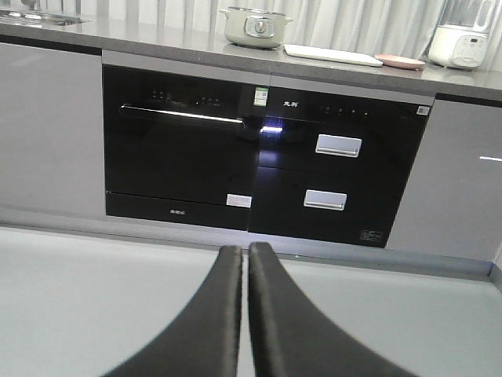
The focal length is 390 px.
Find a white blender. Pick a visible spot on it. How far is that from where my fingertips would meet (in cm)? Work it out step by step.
Where the fingertips would meet: pixel (242, 269), depth ≈ 12.0 cm
White blender: pixel (459, 45), depth ≈ 169.5 cm
Forward = object depth − fingertip depth = 169.5 − 12.0 = 157.5 cm
Right of the fingertips ≈ 94.3 cm
Down from the fingertips ≈ -58.1 cm
Straight-line distance = √(forward² + right² + down²) = √(157.5² + 94.3² + (-58.1)²) = 192.5 cm
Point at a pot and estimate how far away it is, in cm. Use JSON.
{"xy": [253, 27], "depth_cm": 148.4}
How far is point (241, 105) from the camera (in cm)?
140.7
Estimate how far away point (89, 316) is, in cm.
125.3
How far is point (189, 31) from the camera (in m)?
1.785
